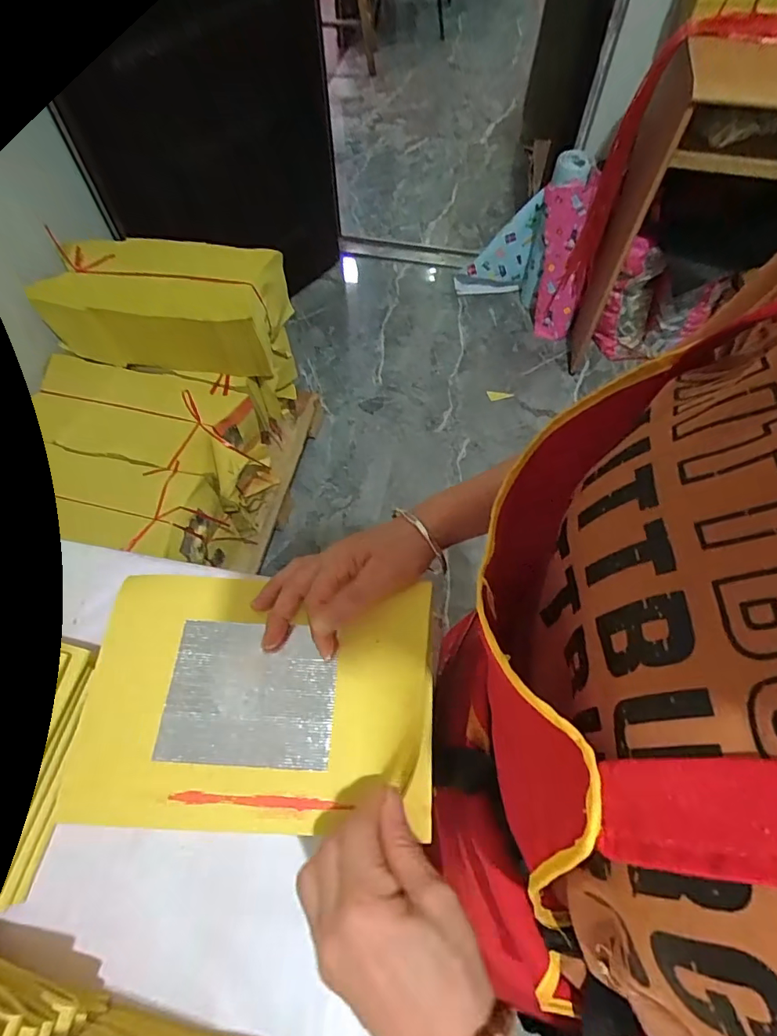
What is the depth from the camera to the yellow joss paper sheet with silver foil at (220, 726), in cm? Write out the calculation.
Edges: (66, 754), (431, 754)
Actual size across the line of sight ≈ 23.8 cm
Size in the image = 431 - 66 = 365 px
Focal length ≈ 500 px
Distance = focal length · actual size / size in the image = 500 · 23.8 / 365 = 32.6 cm
